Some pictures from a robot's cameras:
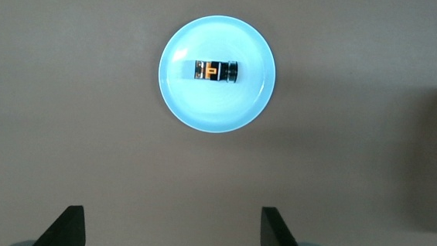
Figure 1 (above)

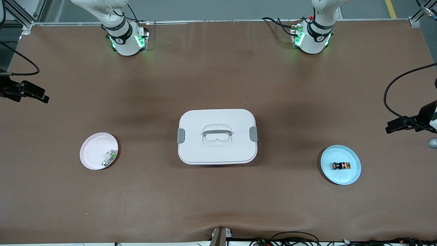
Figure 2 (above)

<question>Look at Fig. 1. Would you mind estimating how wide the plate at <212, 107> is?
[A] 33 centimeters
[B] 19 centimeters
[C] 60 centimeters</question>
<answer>B</answer>
